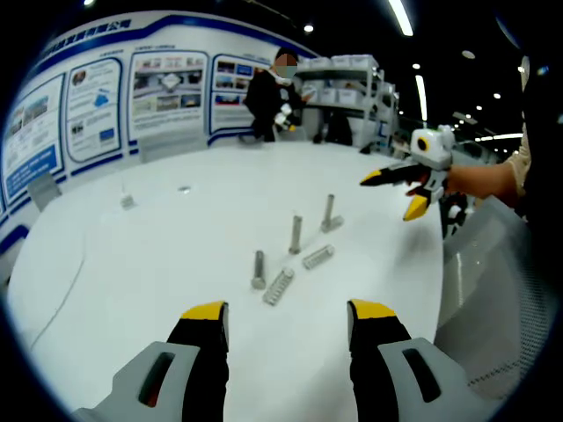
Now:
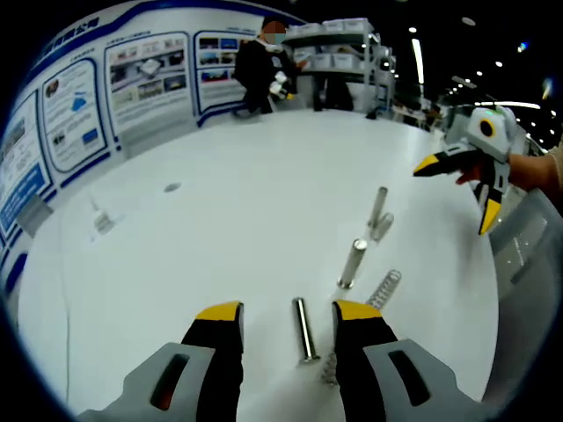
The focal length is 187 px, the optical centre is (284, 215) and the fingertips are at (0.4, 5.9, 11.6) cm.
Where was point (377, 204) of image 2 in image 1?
[327, 207]
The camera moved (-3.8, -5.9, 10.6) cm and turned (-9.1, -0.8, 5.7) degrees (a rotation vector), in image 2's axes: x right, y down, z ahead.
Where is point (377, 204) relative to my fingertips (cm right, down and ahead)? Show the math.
Same point in image 1: (327, 207)
Lens distortion: too large to triangulate
Depth by eye ≈ 21.0 cm
Right of the camera ≈ 11.5 cm
Down from the camera ≈ -1.3 cm
From the fingertips = (right, down, depth) − fingertips = (11.5, -1.3, 21.0) − (0.4, 5.9, 11.6) = (11.1, -7.2, 9.4) cm
Between the fingers? no
